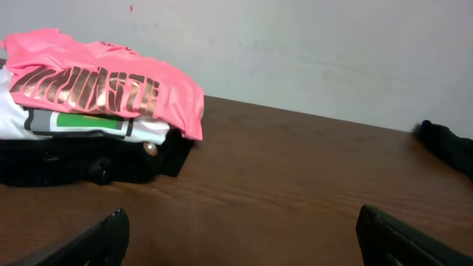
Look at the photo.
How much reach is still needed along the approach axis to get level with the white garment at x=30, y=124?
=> 17.0 centimeters.
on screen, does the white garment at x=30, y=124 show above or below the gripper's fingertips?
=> Above.
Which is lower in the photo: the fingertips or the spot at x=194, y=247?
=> The spot at x=194, y=247.
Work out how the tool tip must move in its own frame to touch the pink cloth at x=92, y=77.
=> Left by 18.1 centimeters; up by 0.4 centimeters; forward by 22.5 centimeters.
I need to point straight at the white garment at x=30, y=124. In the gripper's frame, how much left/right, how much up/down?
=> Left by 23.0 centimeters; down by 3.5 centimeters.
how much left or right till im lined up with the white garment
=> Left by 23.0 centimeters.
